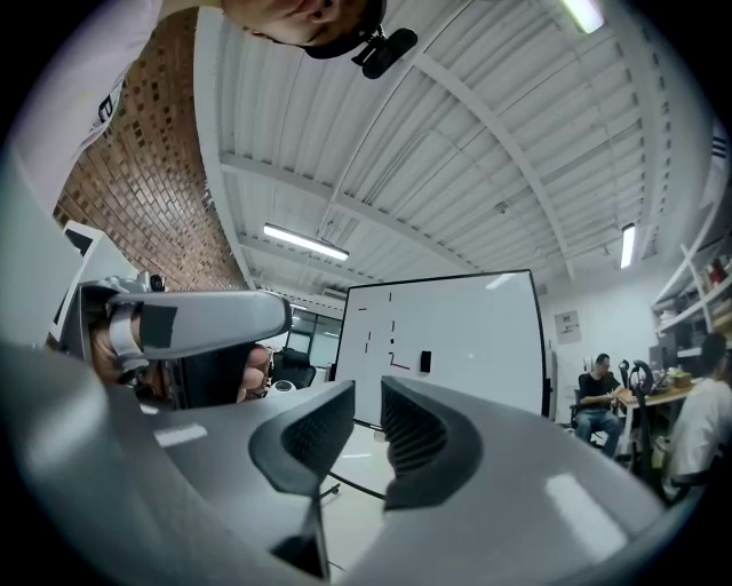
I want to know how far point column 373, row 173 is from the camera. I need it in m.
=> Measured from the camera, point column 373, row 173 is 1.60 m away.
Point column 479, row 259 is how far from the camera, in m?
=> The distance between the camera and point column 479, row 259 comes out to 2.66 m.
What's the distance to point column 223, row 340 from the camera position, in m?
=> The estimated depth of point column 223, row 340 from the camera is 0.06 m.
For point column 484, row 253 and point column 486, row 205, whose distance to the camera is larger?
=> Of point column 484, row 253 and point column 486, row 205, the more remote from the camera is point column 484, row 253.
